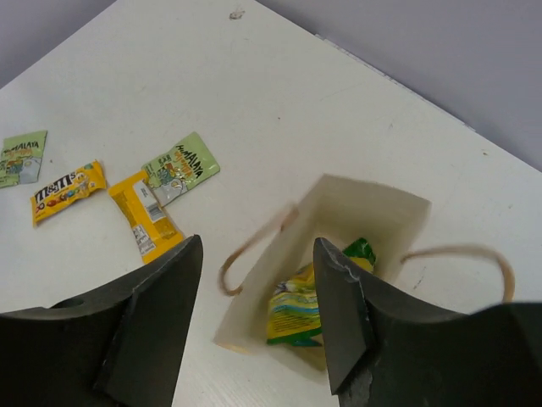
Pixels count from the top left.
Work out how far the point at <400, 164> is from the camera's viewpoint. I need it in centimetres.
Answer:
About 47.6cm from the camera.
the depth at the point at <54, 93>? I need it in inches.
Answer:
The depth is 25.5in.
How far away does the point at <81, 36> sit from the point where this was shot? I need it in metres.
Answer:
0.702m or so.
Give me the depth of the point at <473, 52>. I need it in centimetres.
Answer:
Around 40.0cm.
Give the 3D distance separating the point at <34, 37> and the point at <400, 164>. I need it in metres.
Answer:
0.785m
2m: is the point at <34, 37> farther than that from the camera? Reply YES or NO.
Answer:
NO
